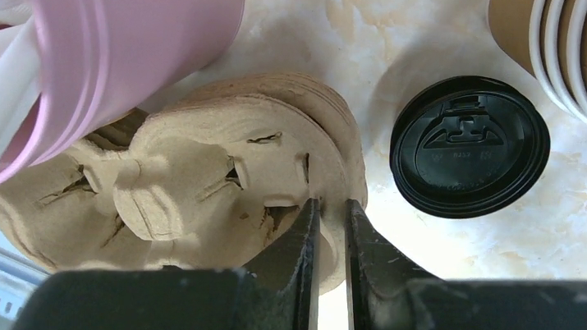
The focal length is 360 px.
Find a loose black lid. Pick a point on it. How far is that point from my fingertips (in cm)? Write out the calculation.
Where the fingertips would meet: at (333, 208), depth ≈ 14.9 cm
Loose black lid: at (470, 145), depth ≈ 22.3 cm
Ahead = object depth − fingertip depth = 22.3 − 14.9 = 7.4 cm
Right of the fingertips ≈ 8.6 cm
Down from the fingertips ≈ -2.9 cm
Straight-line distance = √(ahead² + right² + down²) = √(7.4² + 8.6² + (-2.9)²) = 11.7 cm
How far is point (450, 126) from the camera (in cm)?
21.6
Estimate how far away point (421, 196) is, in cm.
23.9
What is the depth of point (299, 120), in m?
0.139
